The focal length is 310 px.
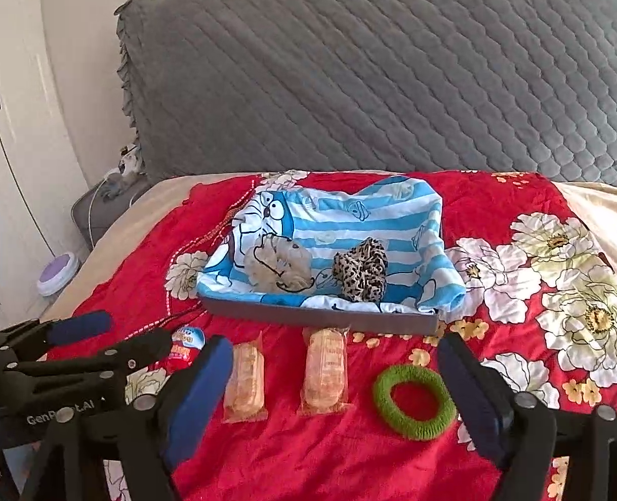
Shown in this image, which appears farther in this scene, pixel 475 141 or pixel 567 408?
pixel 475 141

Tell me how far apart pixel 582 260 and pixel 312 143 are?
0.60 meters

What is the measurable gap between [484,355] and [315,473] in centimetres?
19.6

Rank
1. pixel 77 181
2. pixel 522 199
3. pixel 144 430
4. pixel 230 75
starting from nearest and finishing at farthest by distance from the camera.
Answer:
pixel 144 430 < pixel 522 199 < pixel 230 75 < pixel 77 181

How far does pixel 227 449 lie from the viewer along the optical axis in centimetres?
24.9

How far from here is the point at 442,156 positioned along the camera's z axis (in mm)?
622

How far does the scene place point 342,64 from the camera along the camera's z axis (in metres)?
0.58

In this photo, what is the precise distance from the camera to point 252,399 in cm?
27.4

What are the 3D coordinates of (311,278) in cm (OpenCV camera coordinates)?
(0.4, 3.5, 39.2)

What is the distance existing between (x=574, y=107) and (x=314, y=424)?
0.79 meters

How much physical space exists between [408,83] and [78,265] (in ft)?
4.25

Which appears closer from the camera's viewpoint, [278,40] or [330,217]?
[330,217]

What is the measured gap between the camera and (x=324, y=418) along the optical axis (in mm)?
262

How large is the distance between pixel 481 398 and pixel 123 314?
18.84 inches

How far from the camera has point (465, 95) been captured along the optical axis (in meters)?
0.54

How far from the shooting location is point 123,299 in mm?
434

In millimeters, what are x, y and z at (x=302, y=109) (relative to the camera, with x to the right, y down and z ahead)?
(-18, -321, 657)

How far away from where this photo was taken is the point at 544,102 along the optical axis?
1.573 feet

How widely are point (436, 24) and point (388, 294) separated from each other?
1.845 feet

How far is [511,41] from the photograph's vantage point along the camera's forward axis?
43.7 cm

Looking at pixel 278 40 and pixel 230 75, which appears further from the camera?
pixel 230 75

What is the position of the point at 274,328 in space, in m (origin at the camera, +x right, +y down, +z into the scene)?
(-0.043, 0.095, 0.369)

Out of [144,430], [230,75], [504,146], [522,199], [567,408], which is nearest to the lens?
[144,430]
